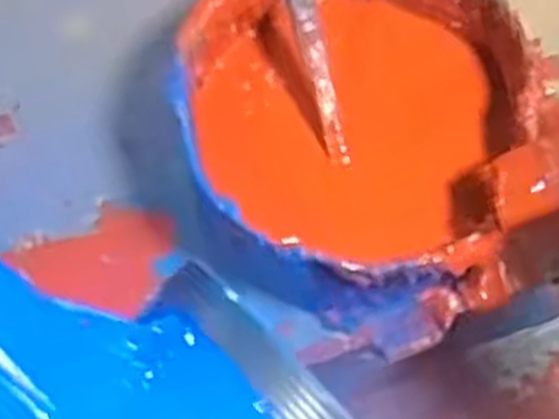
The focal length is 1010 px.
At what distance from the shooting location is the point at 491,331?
0.730m

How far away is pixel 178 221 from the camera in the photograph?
54.0 centimetres

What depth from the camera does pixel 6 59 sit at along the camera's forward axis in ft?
1.852

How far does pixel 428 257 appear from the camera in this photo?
0.440 meters

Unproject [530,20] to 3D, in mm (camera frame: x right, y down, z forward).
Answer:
(140, -104, 566)

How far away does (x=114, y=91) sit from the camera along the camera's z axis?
0.562 meters

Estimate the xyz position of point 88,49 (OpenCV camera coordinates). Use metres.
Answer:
(-0.103, -0.085, 0.567)

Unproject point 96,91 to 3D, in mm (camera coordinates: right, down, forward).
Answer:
(-98, -63, 562)

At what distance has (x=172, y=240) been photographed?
53.8 centimetres

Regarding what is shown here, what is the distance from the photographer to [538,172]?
0.419 meters

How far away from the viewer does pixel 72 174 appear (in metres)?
0.551

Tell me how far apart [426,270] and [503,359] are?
310 mm

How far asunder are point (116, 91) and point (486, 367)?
0.334 metres

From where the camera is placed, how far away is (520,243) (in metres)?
0.526
